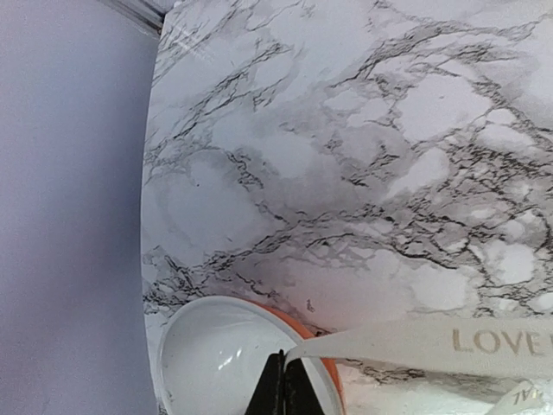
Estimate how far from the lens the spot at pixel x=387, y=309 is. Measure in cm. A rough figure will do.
15 centimeters.

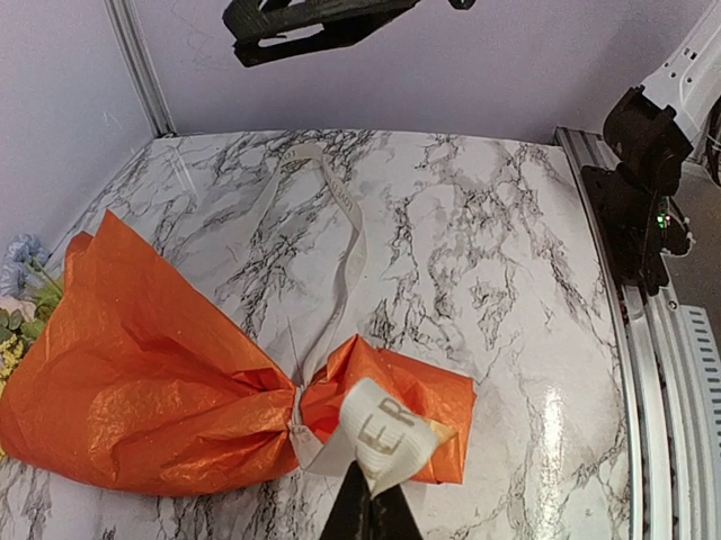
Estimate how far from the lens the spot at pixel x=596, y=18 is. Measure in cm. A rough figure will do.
38 centimeters.

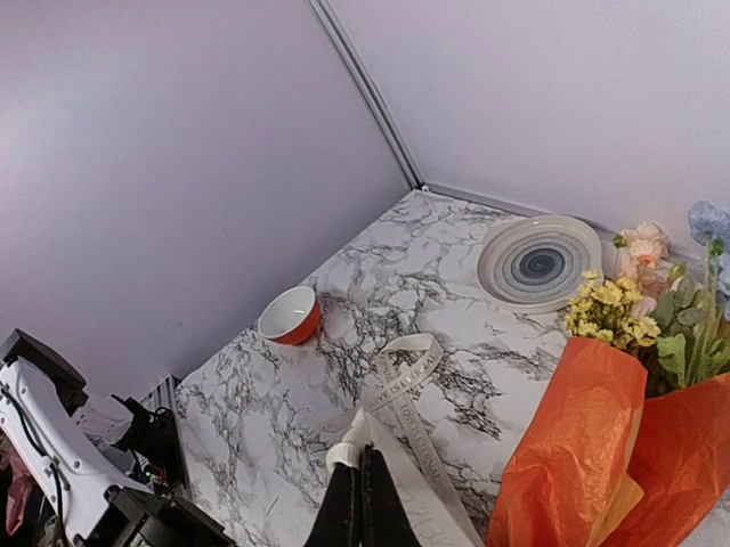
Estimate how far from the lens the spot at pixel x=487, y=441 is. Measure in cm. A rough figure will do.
38 centimeters.

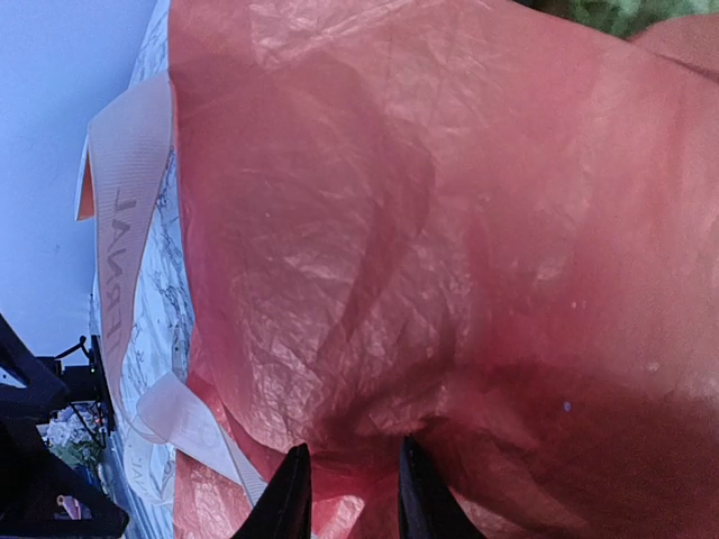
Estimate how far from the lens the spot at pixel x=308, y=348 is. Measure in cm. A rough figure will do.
10 centimeters.

